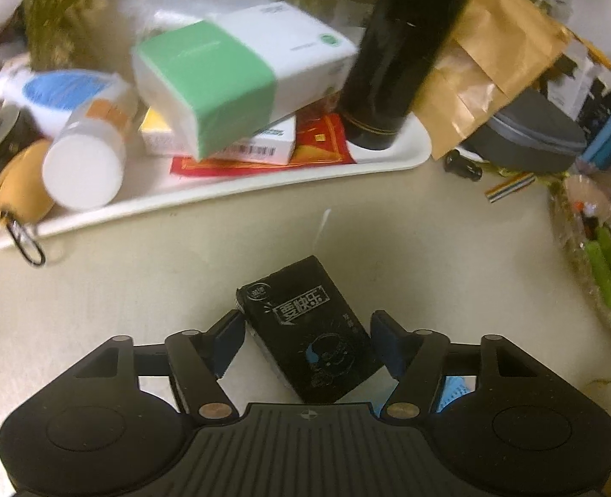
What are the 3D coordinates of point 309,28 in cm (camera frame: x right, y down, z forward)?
(0.3, -15.7, 18.6)

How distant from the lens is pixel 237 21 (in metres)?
0.174

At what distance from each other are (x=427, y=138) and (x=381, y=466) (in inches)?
11.61

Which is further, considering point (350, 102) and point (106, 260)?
point (350, 102)

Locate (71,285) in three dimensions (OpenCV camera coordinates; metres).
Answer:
(-0.148, 0.024, 0.158)

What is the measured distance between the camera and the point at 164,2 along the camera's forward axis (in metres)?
0.200

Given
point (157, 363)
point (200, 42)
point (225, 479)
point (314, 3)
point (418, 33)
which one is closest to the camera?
point (225, 479)

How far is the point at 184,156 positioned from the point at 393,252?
0.169 m

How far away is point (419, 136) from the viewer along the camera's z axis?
0.282m

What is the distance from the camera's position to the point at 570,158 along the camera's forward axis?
0.926 ft

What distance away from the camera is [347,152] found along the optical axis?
24.9 cm

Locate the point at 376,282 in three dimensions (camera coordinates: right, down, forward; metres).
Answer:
(0.048, 0.023, 0.209)

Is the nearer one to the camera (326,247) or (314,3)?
(326,247)

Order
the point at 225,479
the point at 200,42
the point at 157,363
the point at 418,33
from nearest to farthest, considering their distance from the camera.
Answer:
the point at 225,479, the point at 157,363, the point at 200,42, the point at 418,33

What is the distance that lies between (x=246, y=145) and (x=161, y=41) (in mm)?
96

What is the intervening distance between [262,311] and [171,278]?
69mm

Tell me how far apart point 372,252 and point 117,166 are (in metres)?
0.177

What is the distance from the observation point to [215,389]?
2.71 inches

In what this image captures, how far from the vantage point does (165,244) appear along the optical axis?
7.38 inches

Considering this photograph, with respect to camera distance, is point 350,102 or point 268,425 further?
point 350,102

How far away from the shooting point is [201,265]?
0.187 m

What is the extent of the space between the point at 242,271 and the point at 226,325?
7.1 cm

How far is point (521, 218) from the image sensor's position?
28.5 centimetres
